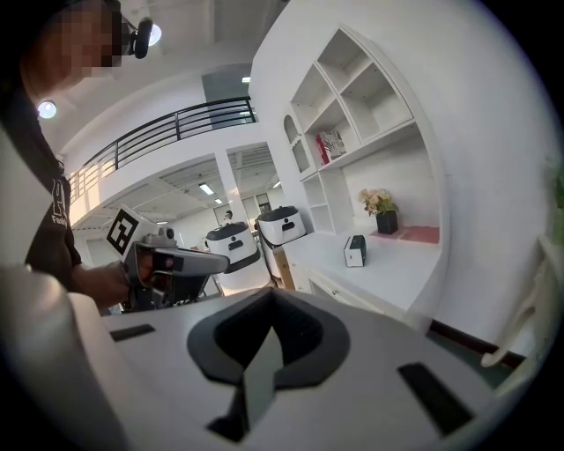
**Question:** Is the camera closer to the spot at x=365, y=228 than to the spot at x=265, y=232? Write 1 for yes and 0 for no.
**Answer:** 1

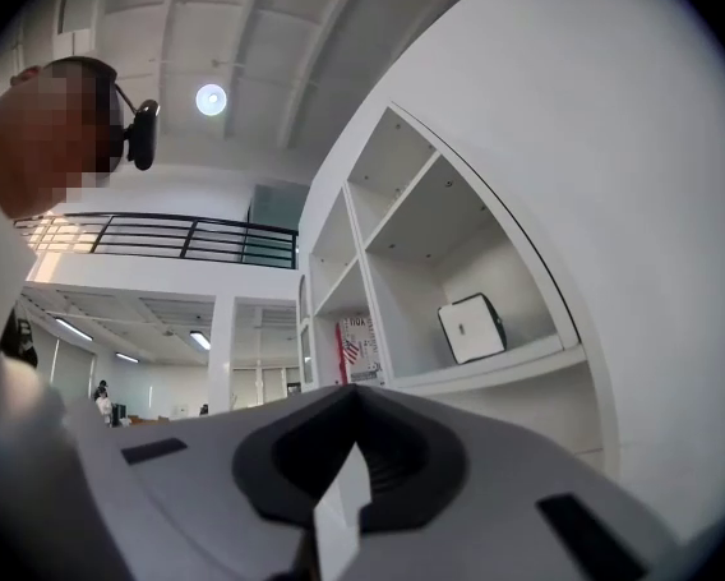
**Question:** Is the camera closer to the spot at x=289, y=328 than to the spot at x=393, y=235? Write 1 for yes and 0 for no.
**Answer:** 0

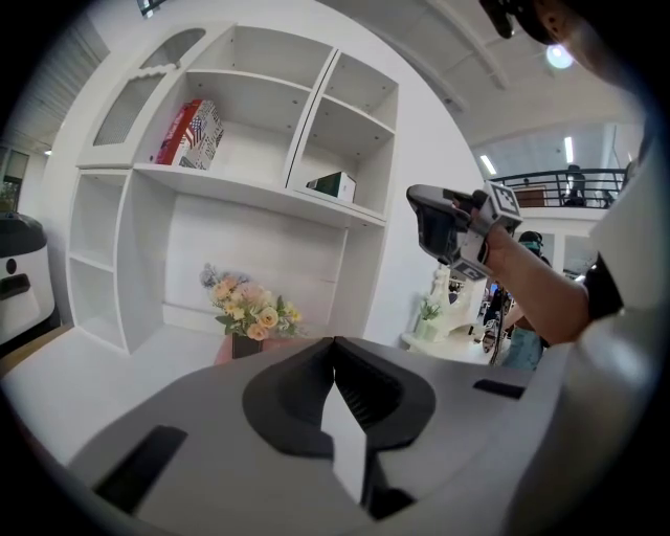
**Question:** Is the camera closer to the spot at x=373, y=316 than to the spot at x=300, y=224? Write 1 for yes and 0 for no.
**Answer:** 0

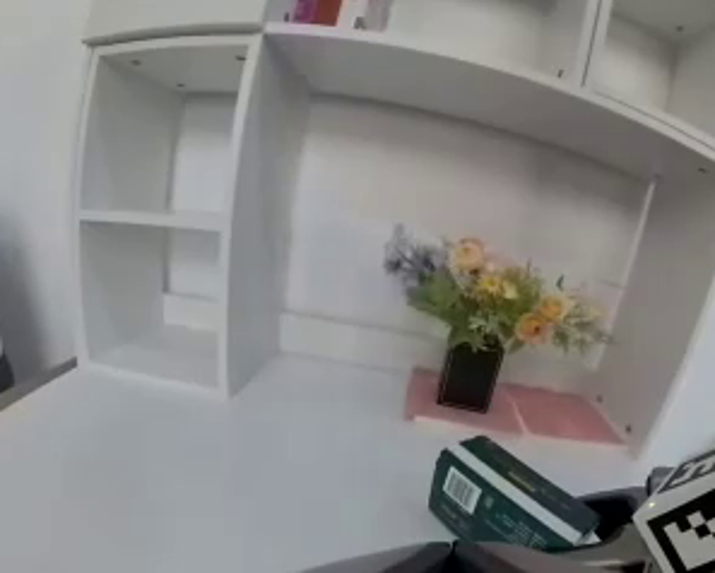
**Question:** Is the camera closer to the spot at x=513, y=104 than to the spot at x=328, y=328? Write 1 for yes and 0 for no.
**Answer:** 1

